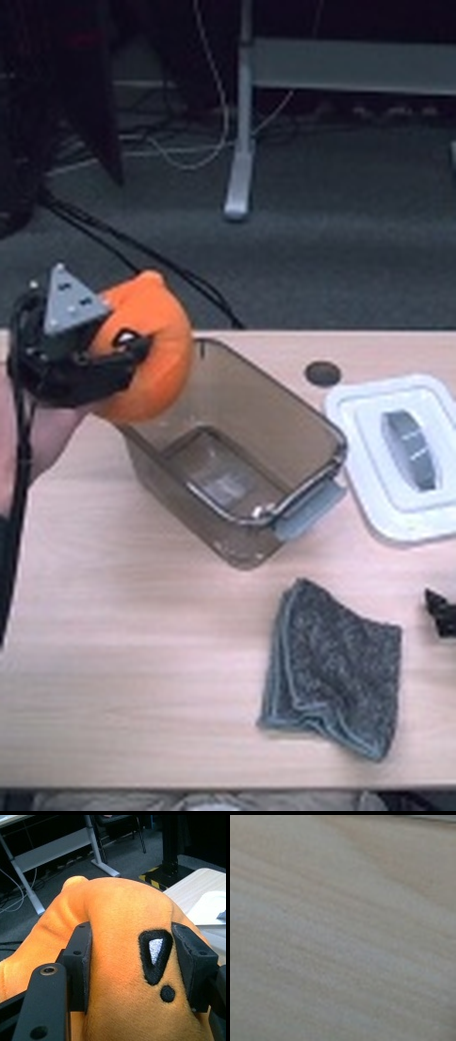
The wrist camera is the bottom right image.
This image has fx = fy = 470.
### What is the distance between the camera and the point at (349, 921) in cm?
11.4 cm

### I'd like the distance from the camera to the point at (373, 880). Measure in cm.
12.1 cm

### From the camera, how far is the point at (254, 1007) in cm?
9.9 cm

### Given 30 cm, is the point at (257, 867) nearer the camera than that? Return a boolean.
true

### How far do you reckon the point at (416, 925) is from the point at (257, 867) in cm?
4.1 cm

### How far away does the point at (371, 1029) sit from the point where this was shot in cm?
10.2 cm

